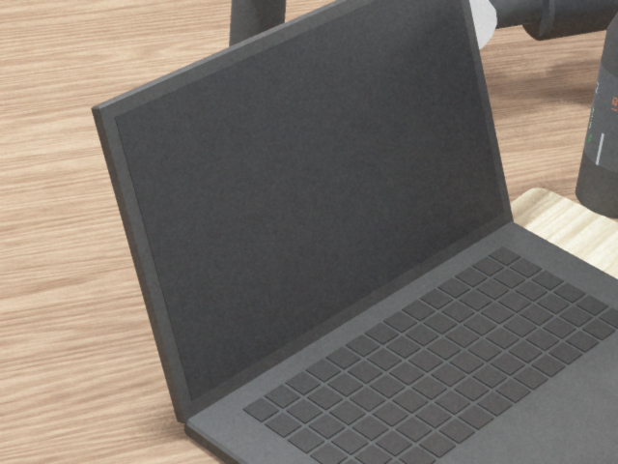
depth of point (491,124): 1.25 metres
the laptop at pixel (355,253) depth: 1.16 metres
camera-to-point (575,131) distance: 1.41 metres
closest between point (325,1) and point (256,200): point (256,200)
